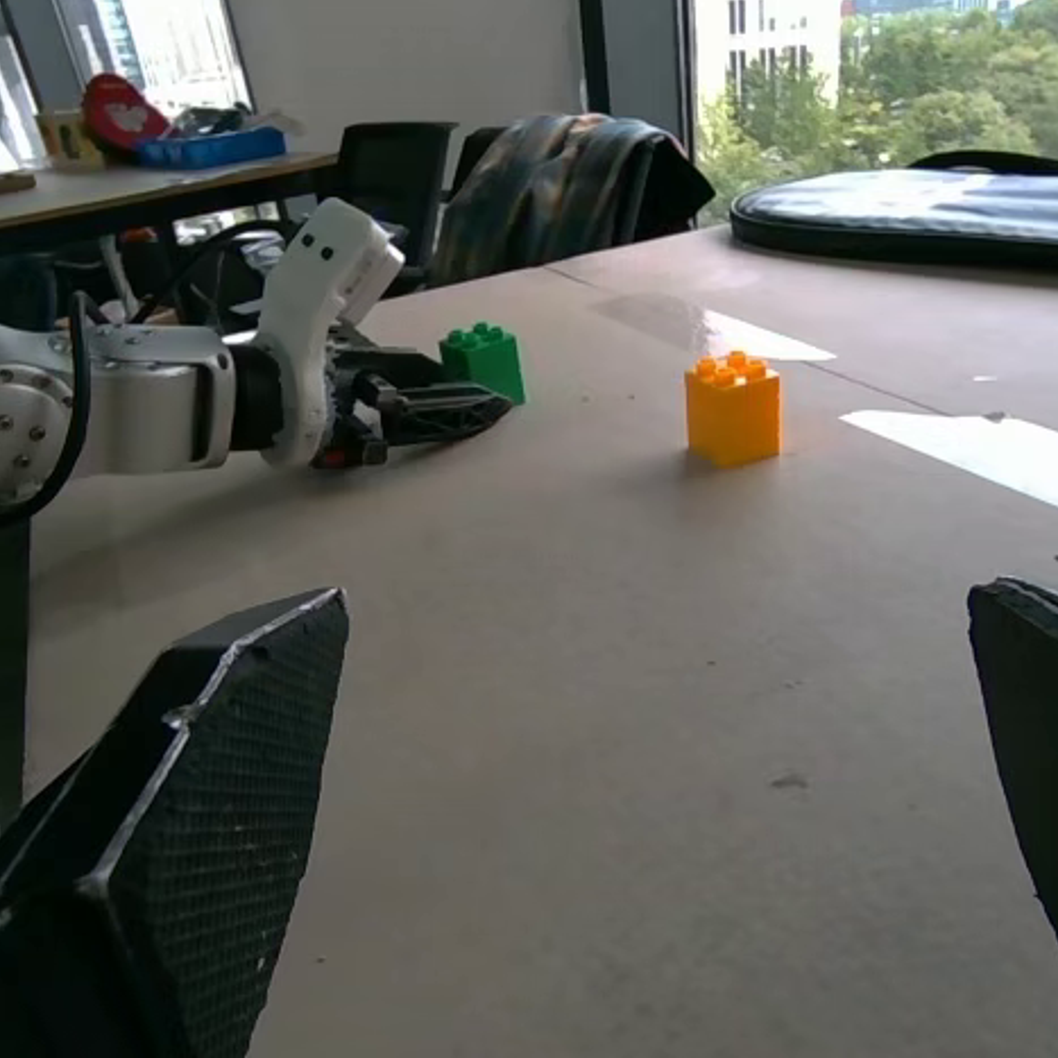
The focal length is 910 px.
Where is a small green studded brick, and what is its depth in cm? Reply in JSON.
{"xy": [479, 354], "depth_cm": 46.1}
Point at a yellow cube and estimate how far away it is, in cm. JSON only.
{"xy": [730, 395], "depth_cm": 38.3}
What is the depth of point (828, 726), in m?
0.248
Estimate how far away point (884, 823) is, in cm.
21.8
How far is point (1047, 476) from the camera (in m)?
0.354
